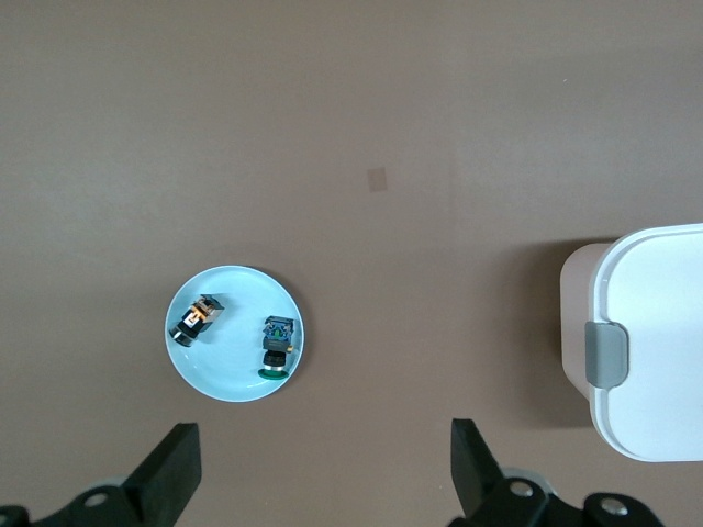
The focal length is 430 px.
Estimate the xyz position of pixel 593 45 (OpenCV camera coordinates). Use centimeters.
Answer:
(29.4, -27.5, 52.0)

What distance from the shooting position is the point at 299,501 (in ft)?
1.979

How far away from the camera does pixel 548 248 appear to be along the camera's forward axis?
55.1 cm

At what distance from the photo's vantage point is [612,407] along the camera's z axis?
41.2 cm

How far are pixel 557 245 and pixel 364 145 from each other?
11.07 inches

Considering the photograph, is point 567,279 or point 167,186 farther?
point 167,186

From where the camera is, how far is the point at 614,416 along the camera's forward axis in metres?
0.413

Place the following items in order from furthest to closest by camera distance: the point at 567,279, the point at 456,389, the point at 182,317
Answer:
the point at 456,389, the point at 182,317, the point at 567,279

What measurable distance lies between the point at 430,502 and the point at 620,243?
1.411 feet

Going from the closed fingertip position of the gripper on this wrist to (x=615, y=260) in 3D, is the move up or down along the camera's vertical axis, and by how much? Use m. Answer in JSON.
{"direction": "up", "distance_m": 0.069}

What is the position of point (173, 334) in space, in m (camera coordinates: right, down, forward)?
(-0.234, 0.085, 0.544)

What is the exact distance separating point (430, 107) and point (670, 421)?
1.411 ft

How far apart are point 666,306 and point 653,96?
0.291 meters

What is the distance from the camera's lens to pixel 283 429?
591 millimetres

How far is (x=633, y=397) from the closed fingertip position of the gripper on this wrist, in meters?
0.379

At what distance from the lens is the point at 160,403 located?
0.593 meters

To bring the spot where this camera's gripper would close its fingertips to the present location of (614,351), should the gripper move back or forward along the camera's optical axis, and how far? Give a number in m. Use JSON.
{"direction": "forward", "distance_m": 0.240}

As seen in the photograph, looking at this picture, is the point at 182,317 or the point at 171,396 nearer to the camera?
the point at 182,317

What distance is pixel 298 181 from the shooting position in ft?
1.808

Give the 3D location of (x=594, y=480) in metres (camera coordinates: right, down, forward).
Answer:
(0.333, 0.294, 0.585)

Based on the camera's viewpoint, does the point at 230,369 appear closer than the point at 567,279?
No

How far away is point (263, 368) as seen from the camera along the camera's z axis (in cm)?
57.8

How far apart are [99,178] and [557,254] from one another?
2.001 feet

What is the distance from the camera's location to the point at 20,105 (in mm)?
551

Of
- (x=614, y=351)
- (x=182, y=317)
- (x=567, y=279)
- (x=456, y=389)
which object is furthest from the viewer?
(x=456, y=389)

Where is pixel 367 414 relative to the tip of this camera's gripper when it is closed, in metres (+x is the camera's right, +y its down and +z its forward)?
(0.027, 0.139, 0.421)

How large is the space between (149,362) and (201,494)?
8.09 inches
